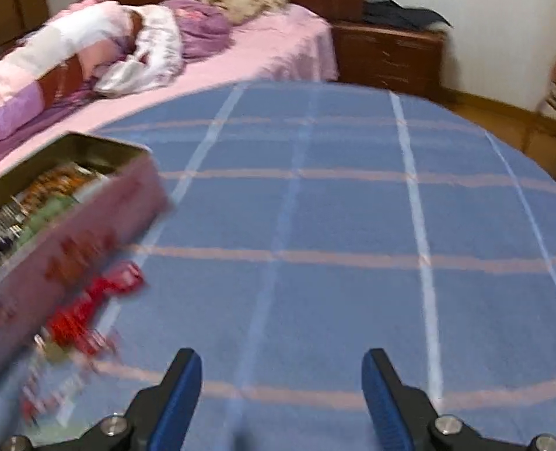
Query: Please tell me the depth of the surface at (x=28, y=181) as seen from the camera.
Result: 29cm.
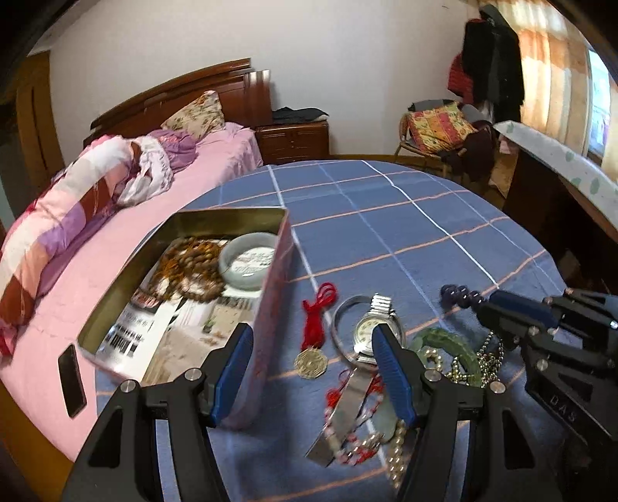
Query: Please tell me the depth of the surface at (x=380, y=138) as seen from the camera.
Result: 195cm.
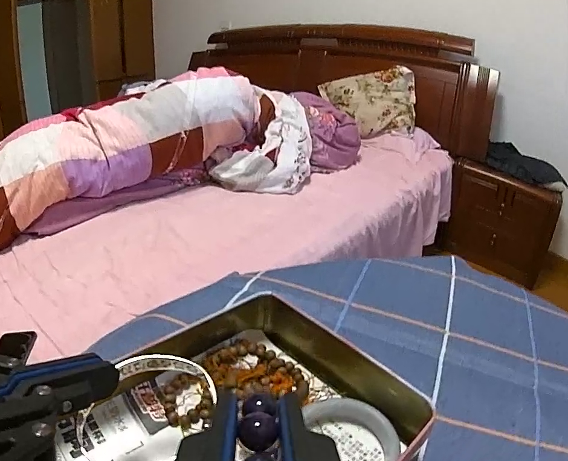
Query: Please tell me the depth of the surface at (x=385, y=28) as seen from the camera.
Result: 175cm.
